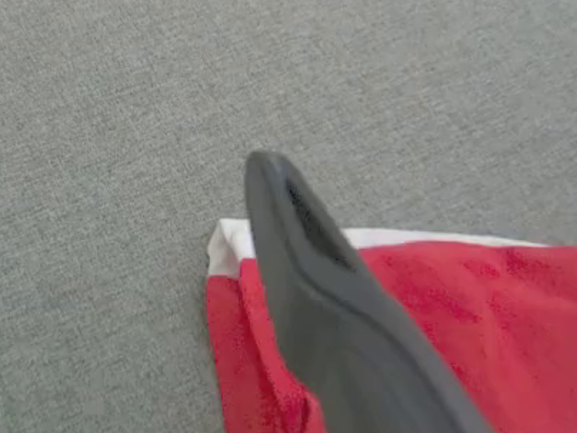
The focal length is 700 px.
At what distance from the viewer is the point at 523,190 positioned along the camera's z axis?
0.804 ft

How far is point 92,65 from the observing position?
21.8 cm

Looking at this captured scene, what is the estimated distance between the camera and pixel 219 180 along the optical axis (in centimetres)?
21.5

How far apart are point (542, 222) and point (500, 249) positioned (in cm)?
2.4

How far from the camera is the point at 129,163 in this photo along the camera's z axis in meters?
0.208

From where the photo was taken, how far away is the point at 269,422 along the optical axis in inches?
7.37

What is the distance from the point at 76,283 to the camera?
189 millimetres

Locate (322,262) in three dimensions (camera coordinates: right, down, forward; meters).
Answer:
(0.004, 0.006, 0.102)

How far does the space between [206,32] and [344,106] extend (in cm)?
5.1

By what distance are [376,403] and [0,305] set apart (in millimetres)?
126

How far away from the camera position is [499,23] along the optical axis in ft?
0.895

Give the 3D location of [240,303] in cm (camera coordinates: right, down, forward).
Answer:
(-1.3, 2.3, 19.6)

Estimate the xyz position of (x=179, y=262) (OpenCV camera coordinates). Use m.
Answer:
(-0.031, 0.013, 0.201)

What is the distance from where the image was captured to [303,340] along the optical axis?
102 mm

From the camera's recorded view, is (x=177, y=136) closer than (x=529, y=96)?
Yes

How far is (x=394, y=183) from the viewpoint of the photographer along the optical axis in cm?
23.2

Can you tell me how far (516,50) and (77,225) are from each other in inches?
6.55

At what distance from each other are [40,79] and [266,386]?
0.113 meters

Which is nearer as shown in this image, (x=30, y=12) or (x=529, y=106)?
(x=30, y=12)

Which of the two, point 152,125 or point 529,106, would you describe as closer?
point 152,125
